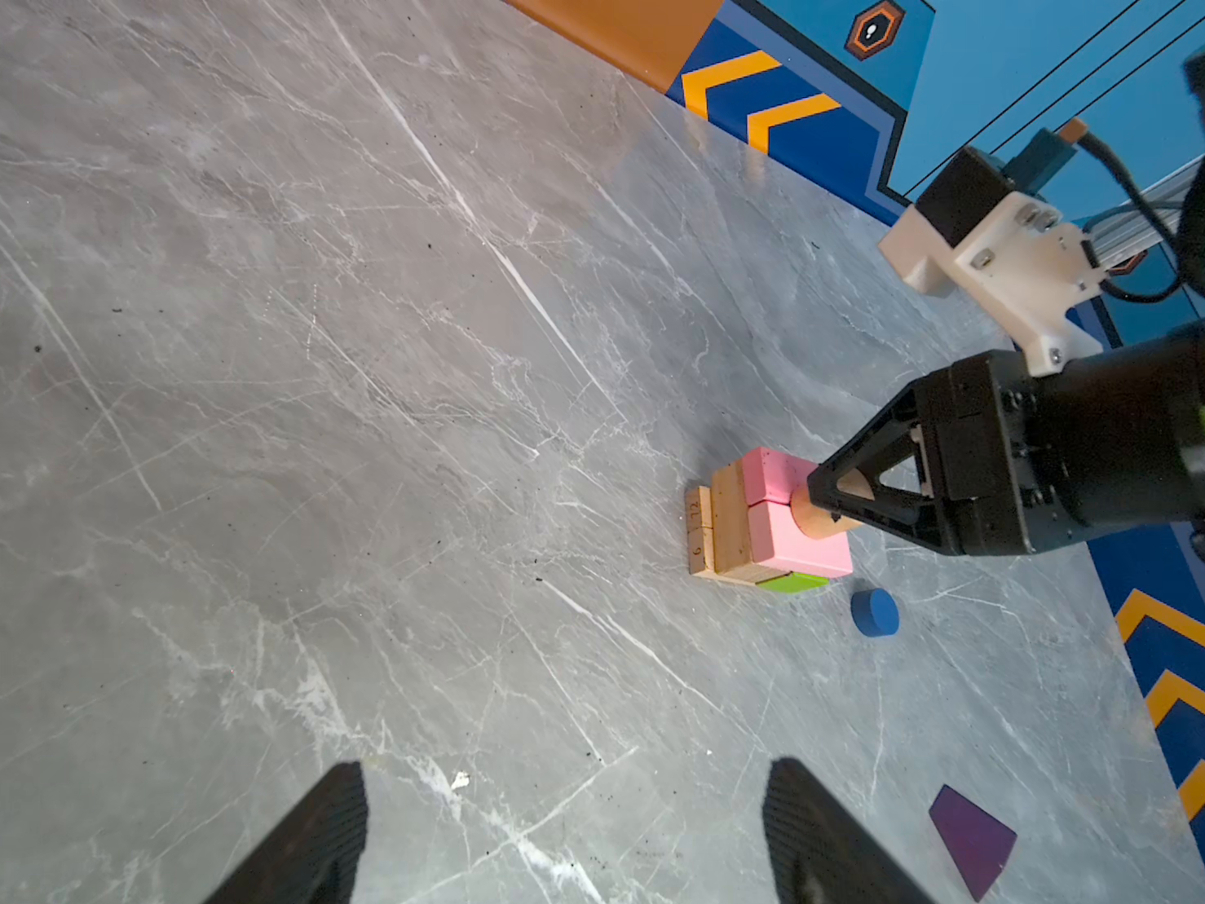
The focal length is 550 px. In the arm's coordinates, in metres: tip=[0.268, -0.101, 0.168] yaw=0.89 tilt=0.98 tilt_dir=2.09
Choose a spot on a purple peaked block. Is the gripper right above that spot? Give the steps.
Purple peaked block: pixel (976, 837)
Going straight down, the gripper lands at: (378, 768)
Error right in the image ≈ 0.365 m
Error up in the image ≈ -0.045 m
Image right, in the arm's axes = (cos(yaw), sin(yaw)) = (cos(0.89), sin(0.89)) = (0.629, 0.777)
Image up, in the arm's axes = (-sin(yaw), cos(yaw)) = (-0.777, 0.629)
Move = error right * image right + error up * image up = 0.365 * (0.629, 0.777) + (-0.045) * (-0.777, 0.629) = (0.265, 0.255) m
Target = tip + move = (0.268, -0.101) + (0.265, 0.255) = (0.533, 0.154) m
Distance to move = sqrt(0.265^2 + 0.255^2) = 0.368 m
Lined up (within 0.02 m)? 0.368 >= 0.02, so no
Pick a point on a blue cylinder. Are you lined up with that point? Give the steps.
Blue cylinder: pixel (873, 606)
Going straight down, the gripper lands at: (378, 768)
Error right in the image ≈ 0.313 m
Error up in the image ≈ 0.085 m
Image right, in the arm's axes = (cos(yaw), sin(yaw)) = (cos(0.89), sin(0.89)) = (0.629, 0.777)
Image up, in the arm's axes = (-sin(yaw), cos(yaw)) = (-0.777, 0.629)
Move = error right * image right + error up * image up = 0.313 * (0.629, 0.777) + 0.085 * (-0.777, 0.629) = (0.131, 0.297) m
Target = tip + move = (0.268, -0.101) + (0.131, 0.297) = (0.399, 0.196) m
Distance to move = sqrt(0.131^2 + 0.297^2) = 0.325 m
Lined up (within 0.02 m)? 0.325 >= 0.02, so no
